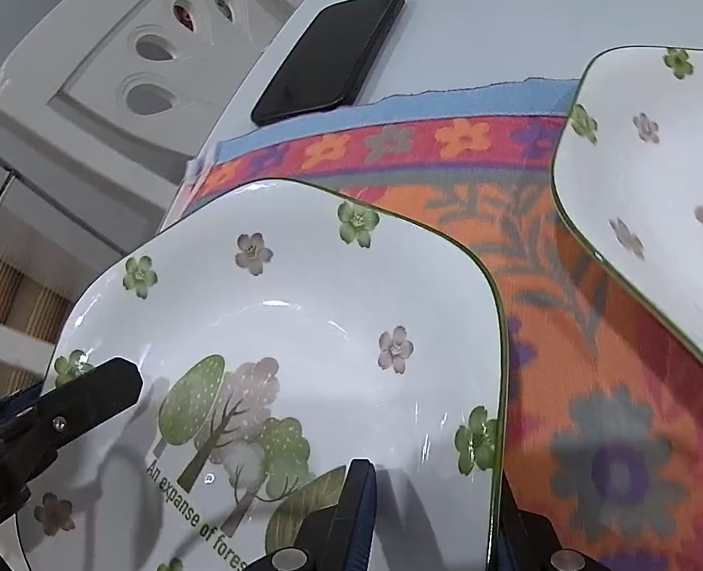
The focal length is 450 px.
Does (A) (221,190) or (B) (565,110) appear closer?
(B) (565,110)

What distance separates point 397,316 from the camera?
0.133m

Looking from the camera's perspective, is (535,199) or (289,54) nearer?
(535,199)

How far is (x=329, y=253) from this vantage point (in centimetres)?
15.0

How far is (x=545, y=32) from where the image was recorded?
0.779 feet

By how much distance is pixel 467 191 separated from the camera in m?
0.181

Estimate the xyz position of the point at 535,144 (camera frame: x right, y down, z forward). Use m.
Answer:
(0.079, -0.066, 0.181)

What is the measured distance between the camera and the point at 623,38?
0.213 metres

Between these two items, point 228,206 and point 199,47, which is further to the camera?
point 199,47

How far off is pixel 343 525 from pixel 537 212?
0.135 m

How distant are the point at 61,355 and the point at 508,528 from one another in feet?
0.606

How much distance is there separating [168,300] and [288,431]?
7.9 centimetres

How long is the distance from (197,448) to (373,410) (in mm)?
72

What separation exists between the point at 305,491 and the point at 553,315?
101 mm

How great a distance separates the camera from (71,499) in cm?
14.4

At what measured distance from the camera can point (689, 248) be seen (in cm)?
12.6

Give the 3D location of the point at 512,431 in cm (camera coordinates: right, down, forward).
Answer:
(5.1, 4.6, 12.9)

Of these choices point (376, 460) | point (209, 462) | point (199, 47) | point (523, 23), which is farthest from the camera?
point (199, 47)

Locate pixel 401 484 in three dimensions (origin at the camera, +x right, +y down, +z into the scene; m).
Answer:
(0.013, 0.055, 0.113)

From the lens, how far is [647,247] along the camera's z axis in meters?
0.126

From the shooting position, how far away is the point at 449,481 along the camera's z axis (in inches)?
3.78

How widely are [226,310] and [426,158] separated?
111 millimetres

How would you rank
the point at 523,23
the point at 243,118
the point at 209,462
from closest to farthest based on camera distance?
1. the point at 209,462
2. the point at 523,23
3. the point at 243,118
